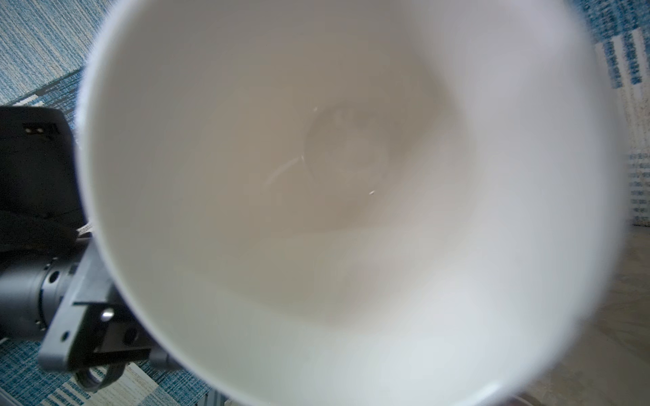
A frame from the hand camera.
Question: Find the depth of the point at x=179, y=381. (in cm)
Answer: Around 57.4 centimeters.

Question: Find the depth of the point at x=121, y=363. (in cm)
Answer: Around 8.6 centimeters.

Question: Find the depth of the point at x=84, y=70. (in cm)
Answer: Around 47.2 centimeters.

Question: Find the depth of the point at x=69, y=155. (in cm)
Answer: Around 12.0 centimeters.

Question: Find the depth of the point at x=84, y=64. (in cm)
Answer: Around 47.1 centimeters.

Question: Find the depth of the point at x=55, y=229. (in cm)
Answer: Around 12.9 centimeters.

